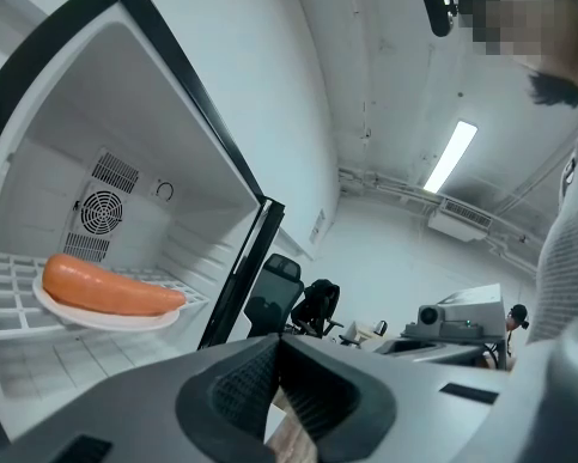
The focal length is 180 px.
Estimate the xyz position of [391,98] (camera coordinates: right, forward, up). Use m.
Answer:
(1.105, 1.583, 1.424)

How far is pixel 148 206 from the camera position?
325mm

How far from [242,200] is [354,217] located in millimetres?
3533

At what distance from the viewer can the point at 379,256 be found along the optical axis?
3208mm

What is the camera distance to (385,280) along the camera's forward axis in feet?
9.984

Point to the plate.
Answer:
(105, 320)

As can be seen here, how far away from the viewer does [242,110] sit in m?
1.011

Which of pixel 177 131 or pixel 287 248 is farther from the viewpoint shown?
pixel 287 248

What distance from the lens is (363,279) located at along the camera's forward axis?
3.155 meters

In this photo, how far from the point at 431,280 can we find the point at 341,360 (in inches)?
152.94

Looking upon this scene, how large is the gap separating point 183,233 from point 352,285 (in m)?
3.277

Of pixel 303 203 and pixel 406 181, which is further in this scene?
pixel 406 181

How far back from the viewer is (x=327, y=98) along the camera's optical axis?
188.6 cm

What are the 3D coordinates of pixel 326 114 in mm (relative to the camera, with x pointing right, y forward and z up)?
(467, 2019, 1440)

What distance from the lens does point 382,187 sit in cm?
303.8

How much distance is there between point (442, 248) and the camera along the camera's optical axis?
2.939 meters

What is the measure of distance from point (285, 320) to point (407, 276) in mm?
2660

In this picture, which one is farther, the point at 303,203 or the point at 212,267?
the point at 303,203
